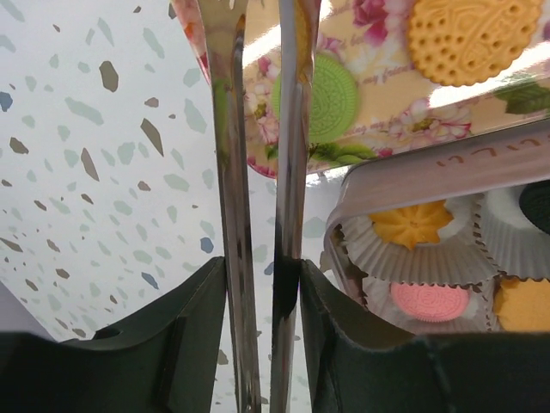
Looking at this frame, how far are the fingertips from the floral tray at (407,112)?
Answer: From the fingertips, the distance to the floral tray comes to 4.1 inches.
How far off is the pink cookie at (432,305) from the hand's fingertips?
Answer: Measured from the fingertips, the pink cookie at (432,305) is 4.8 inches away.
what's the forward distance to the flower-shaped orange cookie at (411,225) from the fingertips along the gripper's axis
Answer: Along the gripper's pointing direction, the flower-shaped orange cookie at (411,225) lies ahead of the fingertips by 1.2 inches.
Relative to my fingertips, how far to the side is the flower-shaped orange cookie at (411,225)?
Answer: The side-to-side move that centers the gripper on the flower-shaped orange cookie at (411,225) is 3.1 inches right.
